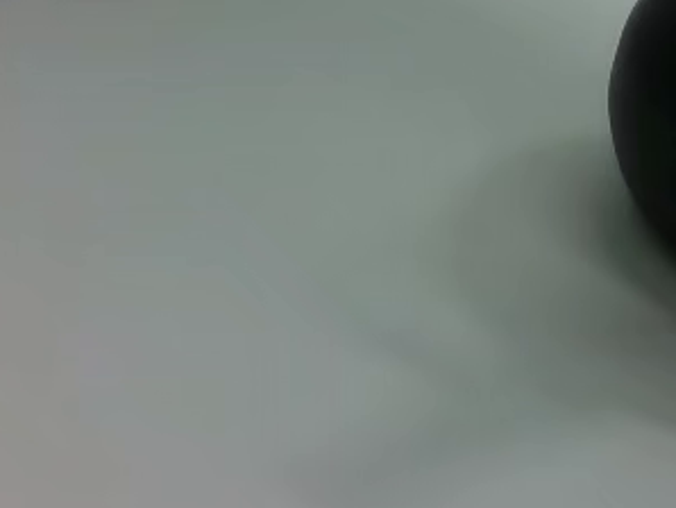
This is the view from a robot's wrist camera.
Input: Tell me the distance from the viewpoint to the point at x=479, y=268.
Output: Approx. 0.345 metres.
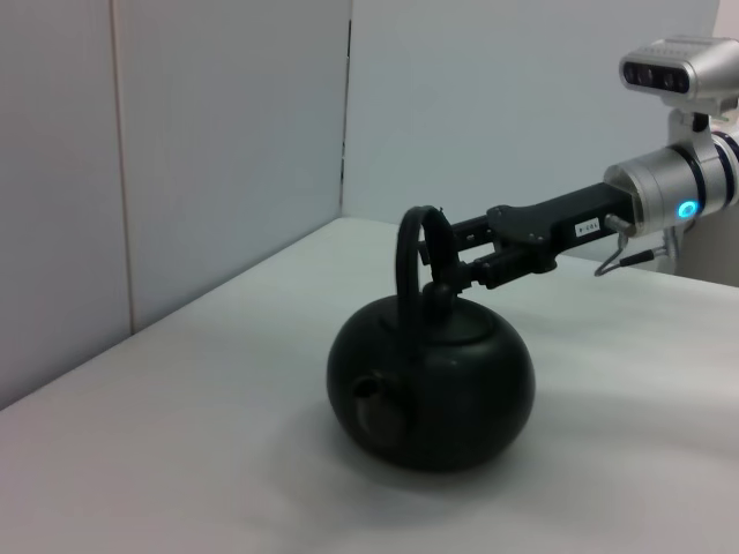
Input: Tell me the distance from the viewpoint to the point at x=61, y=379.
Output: Approx. 0.513 metres.
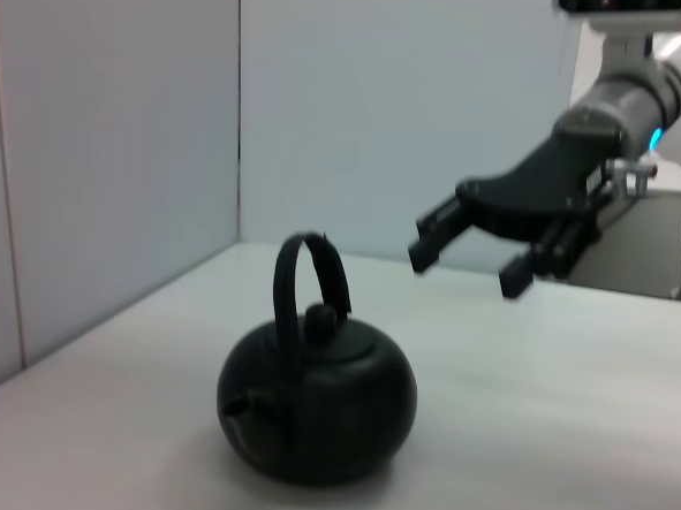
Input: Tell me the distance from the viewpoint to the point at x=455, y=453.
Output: Approx. 0.491 metres.
